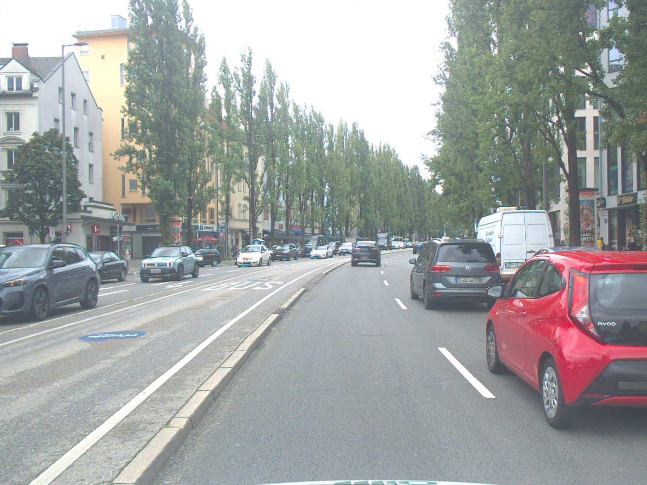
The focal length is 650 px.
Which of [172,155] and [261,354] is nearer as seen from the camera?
[261,354]

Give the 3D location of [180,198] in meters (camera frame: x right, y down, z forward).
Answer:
(-12.90, -3.84, 59.76)

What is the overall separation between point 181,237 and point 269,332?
2096 inches

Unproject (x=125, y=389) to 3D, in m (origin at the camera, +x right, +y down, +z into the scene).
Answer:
(-1.89, 1.34, 6.33)

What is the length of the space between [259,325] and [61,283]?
6.35 m

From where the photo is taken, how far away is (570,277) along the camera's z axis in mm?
5627

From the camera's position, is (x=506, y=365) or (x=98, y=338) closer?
(x=506, y=365)

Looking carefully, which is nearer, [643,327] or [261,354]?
[643,327]

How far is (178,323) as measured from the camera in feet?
38.1

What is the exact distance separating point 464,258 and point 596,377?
9893mm

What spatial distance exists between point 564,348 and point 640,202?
18.1 metres

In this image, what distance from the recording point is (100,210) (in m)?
64.9

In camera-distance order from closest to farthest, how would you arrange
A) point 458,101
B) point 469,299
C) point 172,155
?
1. point 469,299
2. point 458,101
3. point 172,155

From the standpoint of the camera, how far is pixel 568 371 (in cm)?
519

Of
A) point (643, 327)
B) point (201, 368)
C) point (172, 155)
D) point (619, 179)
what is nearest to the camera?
point (643, 327)

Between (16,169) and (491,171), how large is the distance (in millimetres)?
39023

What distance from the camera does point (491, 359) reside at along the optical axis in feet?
27.9

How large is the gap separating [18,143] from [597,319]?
2477 inches

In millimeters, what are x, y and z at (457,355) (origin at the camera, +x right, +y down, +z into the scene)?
(1813, 1468, 8799)

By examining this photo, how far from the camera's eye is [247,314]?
13.0 meters

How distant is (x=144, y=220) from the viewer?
77174 millimetres

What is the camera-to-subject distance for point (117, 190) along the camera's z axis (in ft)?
248

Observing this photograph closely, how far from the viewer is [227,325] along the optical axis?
1105 centimetres
